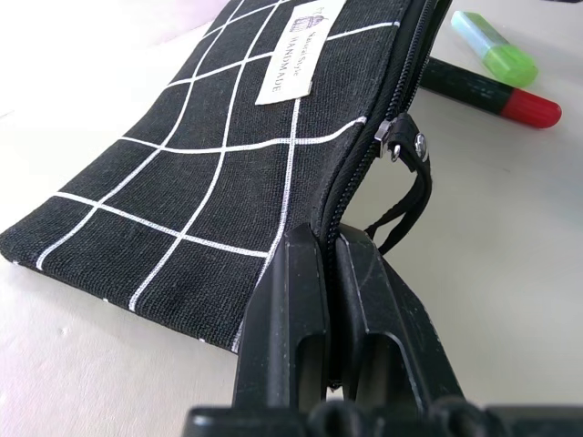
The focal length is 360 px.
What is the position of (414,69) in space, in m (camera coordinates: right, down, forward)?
(0.037, -0.045, 0.108)

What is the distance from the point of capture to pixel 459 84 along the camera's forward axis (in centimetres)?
22.4

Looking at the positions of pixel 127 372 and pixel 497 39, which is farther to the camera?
pixel 497 39

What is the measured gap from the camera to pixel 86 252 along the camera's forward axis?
0.136 metres

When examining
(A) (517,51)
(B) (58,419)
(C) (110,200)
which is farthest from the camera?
(A) (517,51)

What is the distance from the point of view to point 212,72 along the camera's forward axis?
19.4 centimetres

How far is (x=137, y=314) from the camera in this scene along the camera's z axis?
4.77 inches

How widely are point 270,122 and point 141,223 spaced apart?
0.065 metres

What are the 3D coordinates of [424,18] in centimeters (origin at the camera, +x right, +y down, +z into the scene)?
(4.2, -6.4, 11.3)

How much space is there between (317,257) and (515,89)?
21.5 centimetres

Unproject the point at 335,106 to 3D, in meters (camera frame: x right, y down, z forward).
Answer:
(0.015, -0.038, 0.121)

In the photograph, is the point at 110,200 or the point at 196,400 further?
the point at 110,200

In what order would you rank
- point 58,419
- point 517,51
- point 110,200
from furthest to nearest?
point 517,51 > point 110,200 > point 58,419

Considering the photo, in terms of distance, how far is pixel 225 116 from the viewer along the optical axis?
6.54 inches

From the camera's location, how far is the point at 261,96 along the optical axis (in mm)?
153

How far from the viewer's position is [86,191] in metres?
0.159

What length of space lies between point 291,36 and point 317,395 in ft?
0.483

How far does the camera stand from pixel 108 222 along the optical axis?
5.72 inches

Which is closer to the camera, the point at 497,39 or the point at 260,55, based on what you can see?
the point at 260,55

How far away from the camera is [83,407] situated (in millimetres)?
114

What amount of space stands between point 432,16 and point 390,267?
0.302 feet

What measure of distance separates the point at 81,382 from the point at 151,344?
0.084ft
